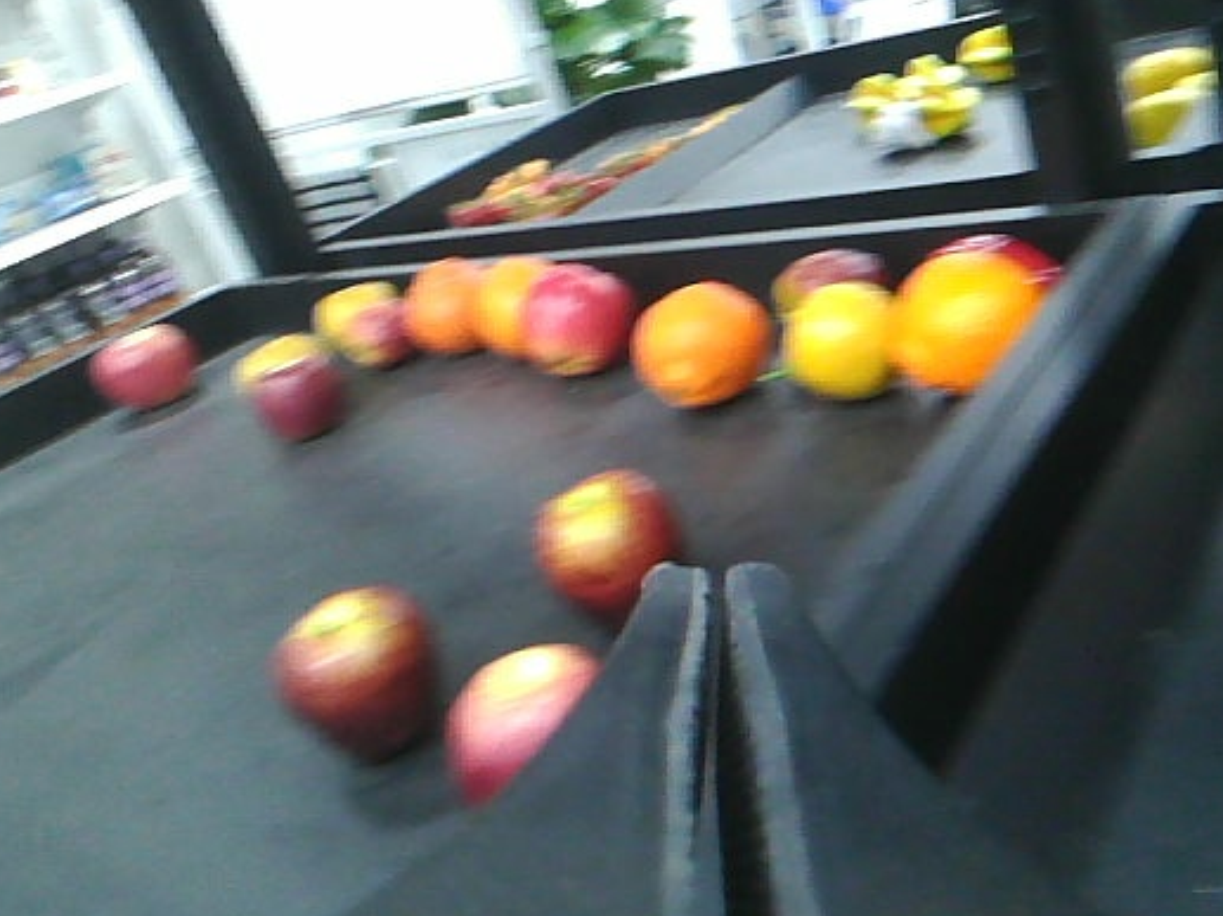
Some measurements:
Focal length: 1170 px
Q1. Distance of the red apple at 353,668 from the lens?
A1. The camera is 564mm from the red apple at 353,668.

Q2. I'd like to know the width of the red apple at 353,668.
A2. Somewhere near 84mm.

